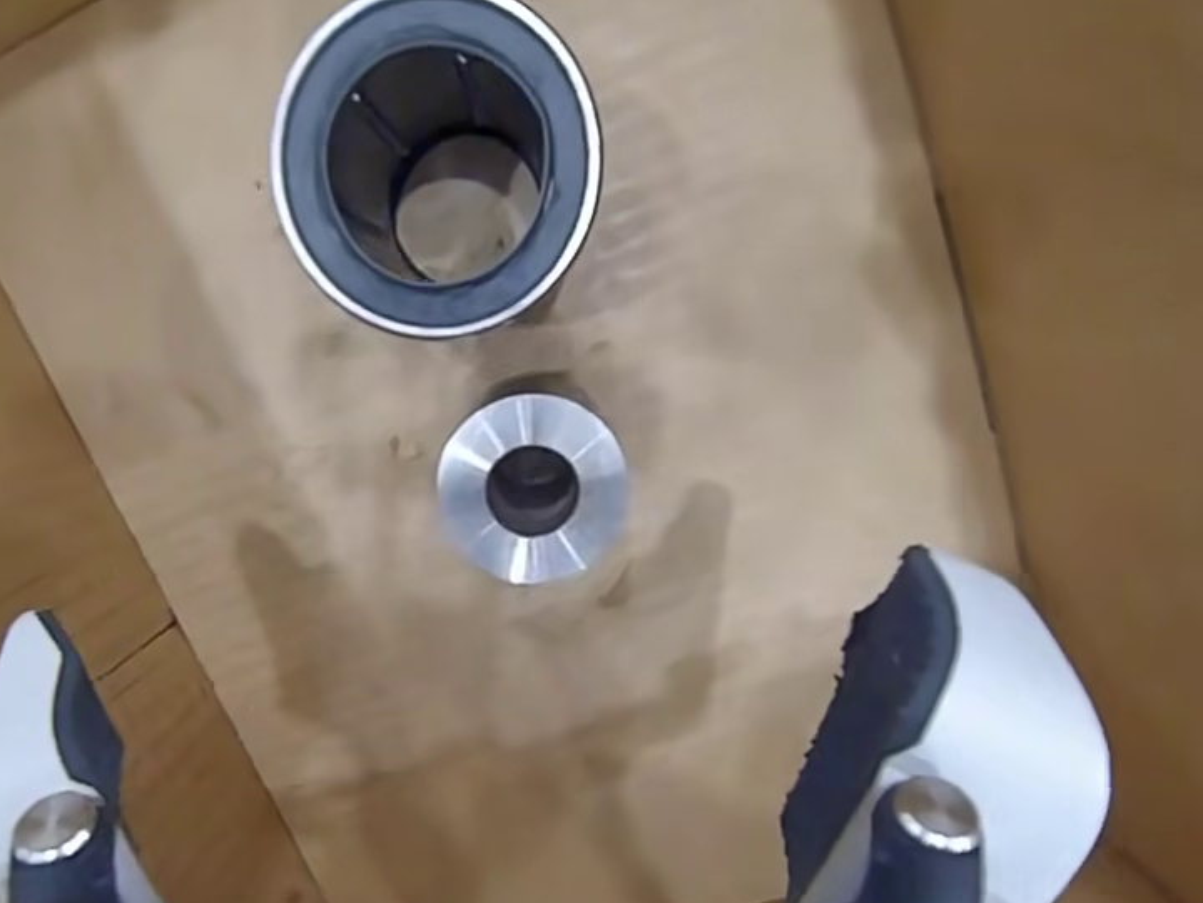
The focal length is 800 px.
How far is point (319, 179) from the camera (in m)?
0.121
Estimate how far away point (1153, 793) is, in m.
0.174
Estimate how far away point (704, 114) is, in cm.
17.4
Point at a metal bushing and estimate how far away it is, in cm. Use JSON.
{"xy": [535, 487], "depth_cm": 15.4}
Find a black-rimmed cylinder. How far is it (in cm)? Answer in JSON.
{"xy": [440, 153], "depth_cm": 17.9}
